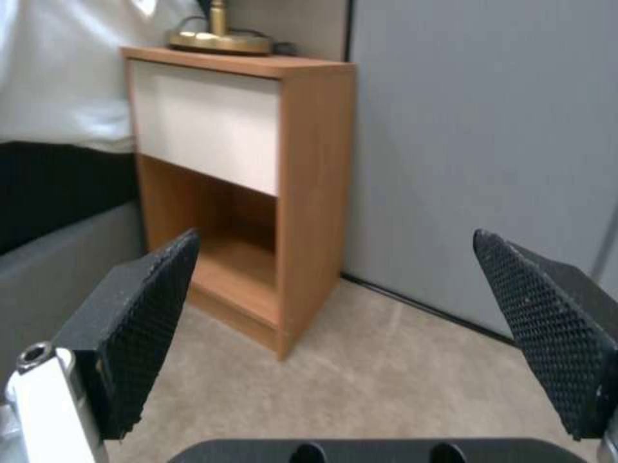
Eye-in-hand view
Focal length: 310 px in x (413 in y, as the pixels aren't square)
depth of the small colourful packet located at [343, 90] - no small colourful packet in view
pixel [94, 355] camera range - 70 millimetres
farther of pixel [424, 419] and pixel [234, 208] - pixel [234, 208]
